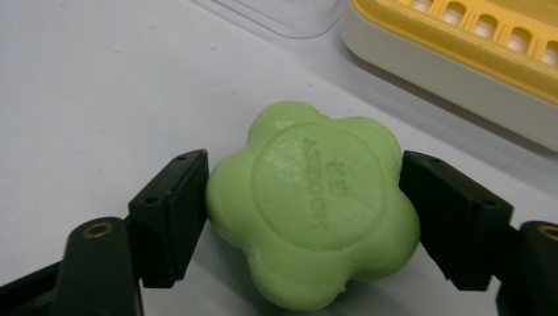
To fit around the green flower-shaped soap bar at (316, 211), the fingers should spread 5.6 cm.
